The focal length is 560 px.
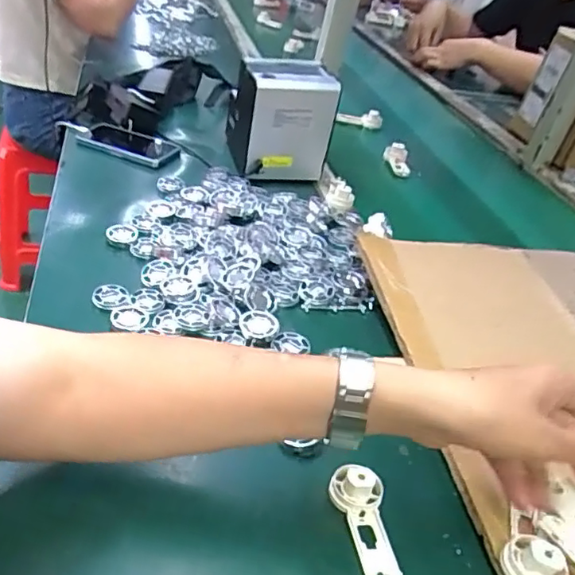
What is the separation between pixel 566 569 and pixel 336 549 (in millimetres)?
151

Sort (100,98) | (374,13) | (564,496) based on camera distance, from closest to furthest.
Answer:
1. (564,496)
2. (100,98)
3. (374,13)

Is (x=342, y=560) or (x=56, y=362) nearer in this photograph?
(x=56, y=362)

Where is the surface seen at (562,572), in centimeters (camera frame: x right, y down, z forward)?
(18.4, 19.5, 39.8)

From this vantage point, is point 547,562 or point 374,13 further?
point 374,13

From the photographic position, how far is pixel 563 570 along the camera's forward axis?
39.7 cm

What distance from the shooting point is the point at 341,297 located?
66.6 cm

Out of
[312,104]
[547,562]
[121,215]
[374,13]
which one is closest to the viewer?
[547,562]

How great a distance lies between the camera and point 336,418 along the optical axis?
37.5cm

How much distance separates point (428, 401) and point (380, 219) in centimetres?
46.4

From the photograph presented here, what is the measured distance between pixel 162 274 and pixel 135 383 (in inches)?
11.33

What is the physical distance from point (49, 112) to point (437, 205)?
3.111 feet

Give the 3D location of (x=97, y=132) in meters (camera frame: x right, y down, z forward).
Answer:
(-0.334, -0.270, 0.974)

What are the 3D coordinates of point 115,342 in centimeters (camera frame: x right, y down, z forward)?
(-11.8, 3.7, 36.8)

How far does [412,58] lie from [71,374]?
170.6cm

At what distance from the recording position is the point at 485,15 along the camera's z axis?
2016 mm

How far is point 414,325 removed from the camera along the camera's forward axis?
2.047 feet

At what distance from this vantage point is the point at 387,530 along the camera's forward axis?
43.0cm

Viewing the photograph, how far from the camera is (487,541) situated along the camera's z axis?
426 mm

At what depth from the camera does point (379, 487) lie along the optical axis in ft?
1.436

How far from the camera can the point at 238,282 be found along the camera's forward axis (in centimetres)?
62.7

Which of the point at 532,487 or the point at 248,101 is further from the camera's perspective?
the point at 248,101

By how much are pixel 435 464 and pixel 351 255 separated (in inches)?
12.63
